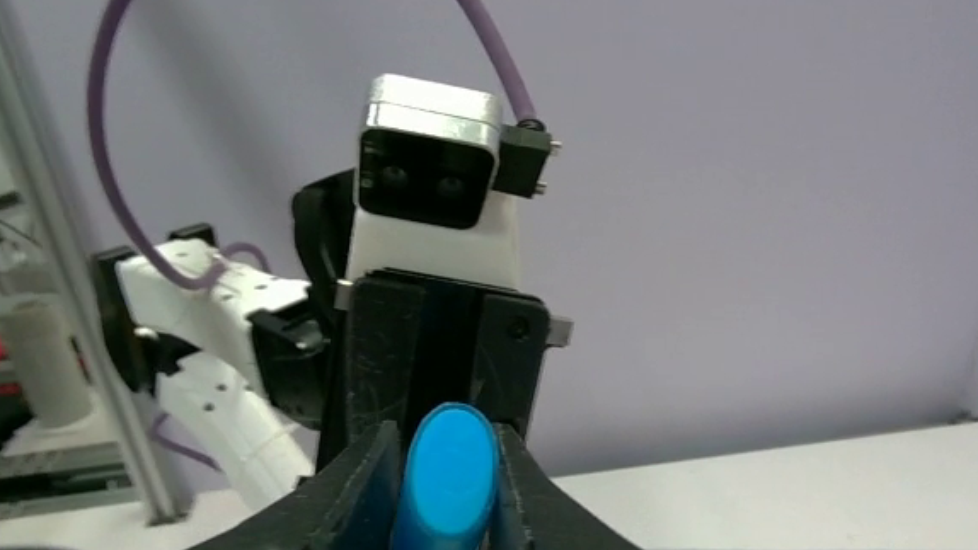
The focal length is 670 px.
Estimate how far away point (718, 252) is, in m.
0.74
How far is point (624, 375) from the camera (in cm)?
79.5
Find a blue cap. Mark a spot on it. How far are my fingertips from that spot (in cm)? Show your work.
Where the fingertips would meet: pixel (440, 440), depth ≈ 14.9 cm
Blue cap: pixel (448, 482), depth ≈ 11.3 cm
Ahead = object depth - fingertip depth = 11.3 - 14.9 = -3.6 cm
Right of the fingertips ≈ 0.3 cm
Down from the fingertips ≈ 0.3 cm
Total distance = √(ahead² + right² + down²) = √((-3.6)² + 0.3² + 0.3²) = 3.6 cm
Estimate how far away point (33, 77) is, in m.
0.61
